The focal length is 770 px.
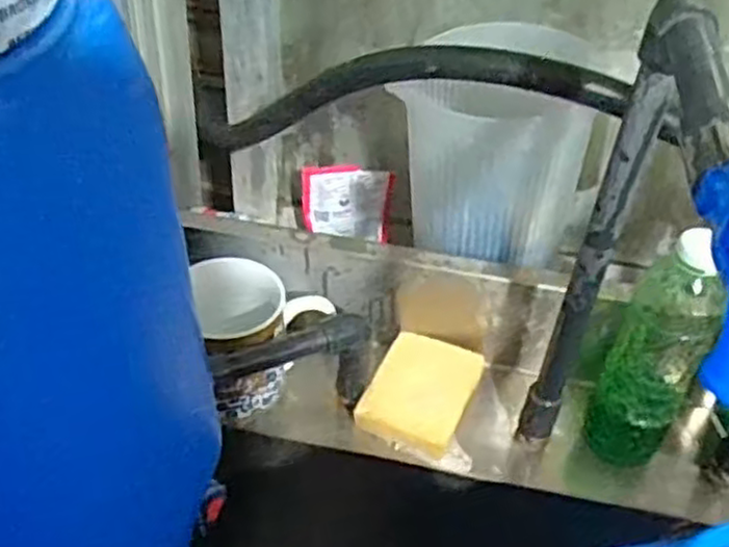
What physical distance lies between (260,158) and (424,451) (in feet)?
1.104

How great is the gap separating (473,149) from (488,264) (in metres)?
0.109

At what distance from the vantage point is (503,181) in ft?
1.855

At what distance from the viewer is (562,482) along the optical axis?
61.7 centimetres

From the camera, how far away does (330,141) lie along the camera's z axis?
28.99 inches

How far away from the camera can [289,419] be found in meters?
0.645

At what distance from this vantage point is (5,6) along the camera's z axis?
21.4 cm

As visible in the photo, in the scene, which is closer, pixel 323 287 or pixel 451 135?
pixel 451 135

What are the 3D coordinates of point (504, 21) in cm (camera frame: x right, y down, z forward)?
(11.2, -20.2, 61.9)

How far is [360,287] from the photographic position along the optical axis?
0.645 m

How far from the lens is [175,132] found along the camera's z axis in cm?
72.6

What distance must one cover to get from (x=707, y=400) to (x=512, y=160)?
0.276 meters

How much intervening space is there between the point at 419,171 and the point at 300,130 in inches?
7.04

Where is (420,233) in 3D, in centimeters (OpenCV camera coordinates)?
(4.7, -3.4, 65.0)

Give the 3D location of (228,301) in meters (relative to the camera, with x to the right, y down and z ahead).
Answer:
(-0.112, 0.023, 0.634)

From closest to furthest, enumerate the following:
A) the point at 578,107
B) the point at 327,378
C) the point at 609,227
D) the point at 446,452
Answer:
the point at 609,227, the point at 578,107, the point at 446,452, the point at 327,378

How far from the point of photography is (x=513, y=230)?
607 millimetres

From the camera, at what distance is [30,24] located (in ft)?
0.739

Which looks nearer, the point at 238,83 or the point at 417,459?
the point at 417,459

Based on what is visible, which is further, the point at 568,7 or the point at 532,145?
the point at 568,7

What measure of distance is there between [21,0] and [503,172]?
0.394m

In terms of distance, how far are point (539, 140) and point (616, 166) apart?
0.346 ft

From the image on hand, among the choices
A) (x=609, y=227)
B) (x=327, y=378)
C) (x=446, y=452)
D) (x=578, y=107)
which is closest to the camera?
(x=609, y=227)
